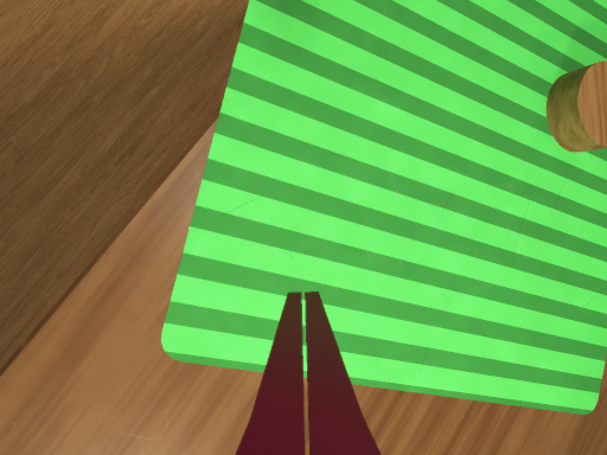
A string stretched from the cylinder at pixel (580,109) to pixel (369,185) would measure 14 cm.
Pixel (291,134) appears at a camera distance of 21 cm.
The direct distance between pixel (435,26) and pixel (569,0) works out to 11 cm.
distance from pixel (103,423) to pixel (593,396) is roughly 31 cm
